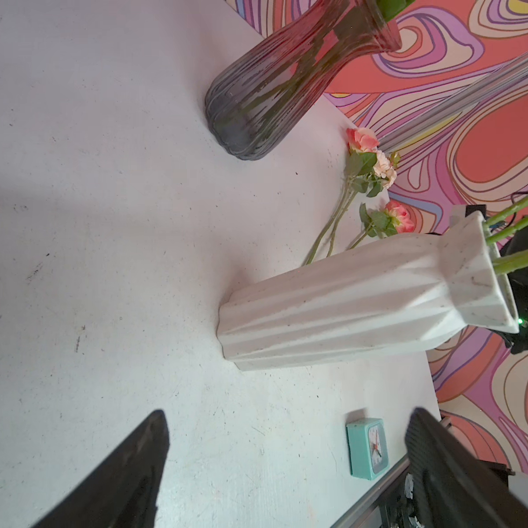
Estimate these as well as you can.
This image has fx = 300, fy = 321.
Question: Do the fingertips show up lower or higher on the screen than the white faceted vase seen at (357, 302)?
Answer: Lower.

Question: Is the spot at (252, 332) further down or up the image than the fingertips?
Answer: Up.

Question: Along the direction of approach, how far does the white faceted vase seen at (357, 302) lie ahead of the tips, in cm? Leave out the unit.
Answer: 10.7

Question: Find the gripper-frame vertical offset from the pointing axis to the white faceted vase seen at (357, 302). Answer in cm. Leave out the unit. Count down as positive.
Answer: 2.7

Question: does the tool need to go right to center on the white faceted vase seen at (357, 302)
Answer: Yes.

